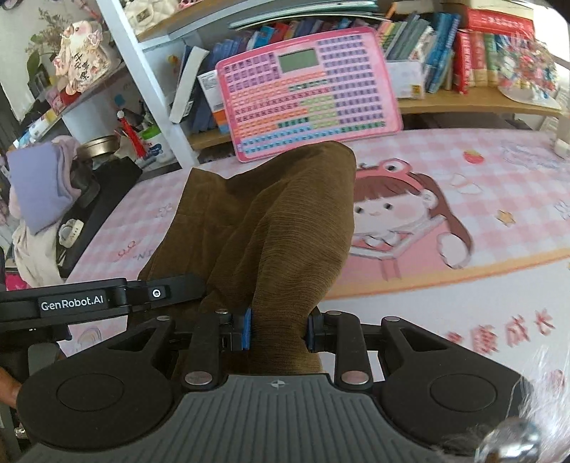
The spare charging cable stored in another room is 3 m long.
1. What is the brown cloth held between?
the black gripper's jaws
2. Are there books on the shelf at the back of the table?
Yes, there are books on the shelf at the back.
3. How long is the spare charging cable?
The spare charging cable is 3 m long.
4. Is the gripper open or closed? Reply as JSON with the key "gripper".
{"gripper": "closed"}
5. Any idea how far the spot at (x=152, y=45) is from the mat at (x=463, y=278) (centimeters)? Roughly is fine. Return JSON.
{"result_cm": 68}
